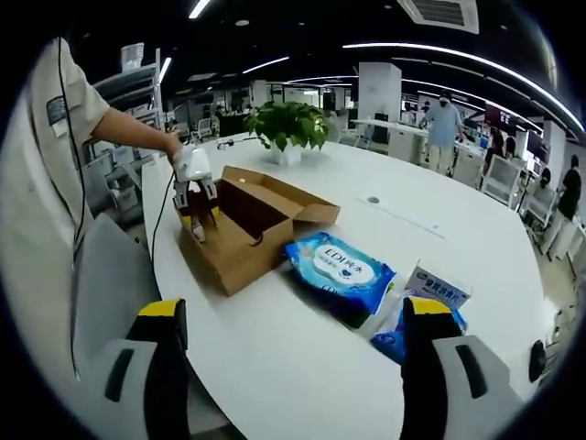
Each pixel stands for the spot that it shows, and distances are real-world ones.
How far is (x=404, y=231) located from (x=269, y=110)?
0.634 metres

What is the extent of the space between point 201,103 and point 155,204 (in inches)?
249.48

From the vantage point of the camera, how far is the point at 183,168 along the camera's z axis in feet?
1.080

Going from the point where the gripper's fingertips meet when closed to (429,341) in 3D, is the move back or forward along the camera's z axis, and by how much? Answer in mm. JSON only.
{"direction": "back", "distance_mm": 74}

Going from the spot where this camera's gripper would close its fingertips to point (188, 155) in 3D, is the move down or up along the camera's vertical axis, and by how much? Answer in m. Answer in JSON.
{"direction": "up", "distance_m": 0.172}

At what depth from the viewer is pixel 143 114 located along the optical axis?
1.443m

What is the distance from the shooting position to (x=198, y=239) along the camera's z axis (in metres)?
0.403

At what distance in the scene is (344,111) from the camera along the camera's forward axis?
5.042 meters

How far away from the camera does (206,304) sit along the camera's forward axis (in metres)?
0.280

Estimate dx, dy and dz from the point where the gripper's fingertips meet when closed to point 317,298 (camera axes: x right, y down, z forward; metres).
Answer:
(0.027, 0.079, 0.167)

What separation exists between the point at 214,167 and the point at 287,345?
0.885 metres

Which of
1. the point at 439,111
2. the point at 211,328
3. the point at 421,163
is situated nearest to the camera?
the point at 211,328

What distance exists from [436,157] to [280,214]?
273.9cm

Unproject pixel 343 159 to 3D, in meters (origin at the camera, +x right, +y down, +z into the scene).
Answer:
(0.246, -0.280, 0.908)

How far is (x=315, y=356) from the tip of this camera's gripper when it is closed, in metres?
0.159

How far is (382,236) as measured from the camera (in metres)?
0.414

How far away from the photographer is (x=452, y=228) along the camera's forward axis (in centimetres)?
41.7

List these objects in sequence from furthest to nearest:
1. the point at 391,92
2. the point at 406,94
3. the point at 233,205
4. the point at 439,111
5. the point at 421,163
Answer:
the point at 406,94, the point at 391,92, the point at 421,163, the point at 439,111, the point at 233,205

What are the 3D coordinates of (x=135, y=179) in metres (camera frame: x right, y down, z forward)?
(-1.024, -0.239, 0.914)

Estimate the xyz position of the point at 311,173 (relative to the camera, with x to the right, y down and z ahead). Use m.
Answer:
(0.070, -0.169, 0.749)

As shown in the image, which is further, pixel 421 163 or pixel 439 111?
pixel 421 163

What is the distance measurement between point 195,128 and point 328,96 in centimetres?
429.3

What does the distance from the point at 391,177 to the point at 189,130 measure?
6194 millimetres

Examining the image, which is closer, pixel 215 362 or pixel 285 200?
pixel 215 362

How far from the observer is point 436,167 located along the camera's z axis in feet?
6.898

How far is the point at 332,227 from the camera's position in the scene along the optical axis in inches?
17.81

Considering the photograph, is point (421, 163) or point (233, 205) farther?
point (421, 163)
